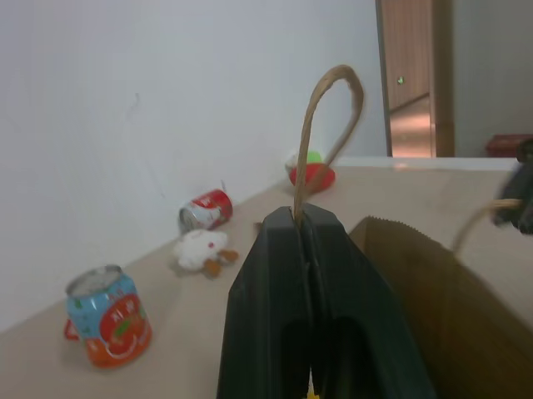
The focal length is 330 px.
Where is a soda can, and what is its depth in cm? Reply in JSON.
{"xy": [108, 327], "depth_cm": 33.2}
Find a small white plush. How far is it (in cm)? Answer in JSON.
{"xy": [203, 249], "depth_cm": 49.0}
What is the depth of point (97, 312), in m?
0.327
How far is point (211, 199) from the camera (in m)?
0.633
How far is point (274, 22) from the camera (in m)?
0.815
